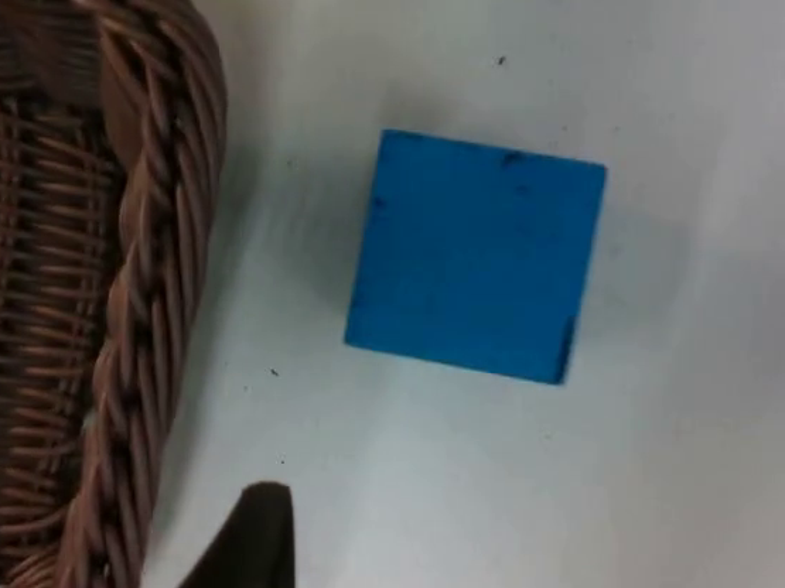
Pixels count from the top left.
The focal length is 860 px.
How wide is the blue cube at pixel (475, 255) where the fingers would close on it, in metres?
About 0.049 m

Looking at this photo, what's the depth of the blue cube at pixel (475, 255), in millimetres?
About 188 mm

